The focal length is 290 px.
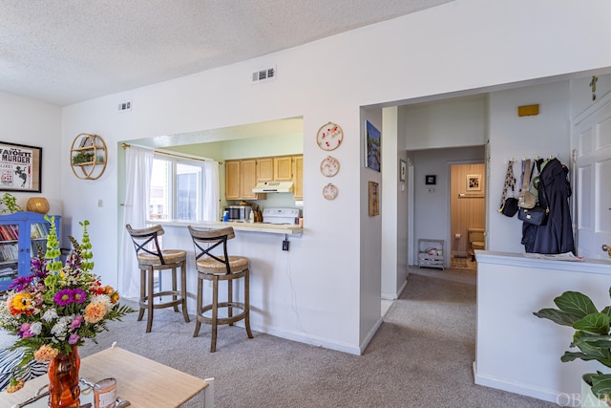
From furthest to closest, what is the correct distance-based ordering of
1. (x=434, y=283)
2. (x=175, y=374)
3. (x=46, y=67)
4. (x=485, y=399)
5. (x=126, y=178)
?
1. (x=434, y=283)
2. (x=126, y=178)
3. (x=46, y=67)
4. (x=485, y=399)
5. (x=175, y=374)

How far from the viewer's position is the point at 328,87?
2641mm

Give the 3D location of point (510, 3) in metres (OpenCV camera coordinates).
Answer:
(1.39, -1.36, 1.98)

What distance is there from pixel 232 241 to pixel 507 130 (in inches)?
137

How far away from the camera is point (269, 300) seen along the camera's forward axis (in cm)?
296

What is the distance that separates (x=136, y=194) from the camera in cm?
416

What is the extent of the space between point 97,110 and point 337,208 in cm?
385

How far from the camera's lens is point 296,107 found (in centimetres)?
278

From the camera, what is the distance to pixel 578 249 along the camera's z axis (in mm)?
2963

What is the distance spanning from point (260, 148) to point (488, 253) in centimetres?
442

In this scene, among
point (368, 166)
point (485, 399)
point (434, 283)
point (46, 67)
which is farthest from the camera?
point (434, 283)

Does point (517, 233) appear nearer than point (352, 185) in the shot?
No

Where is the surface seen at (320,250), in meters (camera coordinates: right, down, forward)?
(0.14, 0.43, 2.69)

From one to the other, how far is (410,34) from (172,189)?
434cm

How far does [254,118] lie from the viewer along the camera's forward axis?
299cm

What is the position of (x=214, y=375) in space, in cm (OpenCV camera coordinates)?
(-69, 130, 222)

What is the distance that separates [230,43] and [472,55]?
2033mm

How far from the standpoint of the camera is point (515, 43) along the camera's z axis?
1.98 m

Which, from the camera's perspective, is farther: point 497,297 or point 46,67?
point 46,67

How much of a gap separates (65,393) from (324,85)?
2.63 m

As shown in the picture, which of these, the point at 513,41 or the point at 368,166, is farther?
the point at 368,166

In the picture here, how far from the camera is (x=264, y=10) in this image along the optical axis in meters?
2.23

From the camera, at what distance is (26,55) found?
9.71 ft
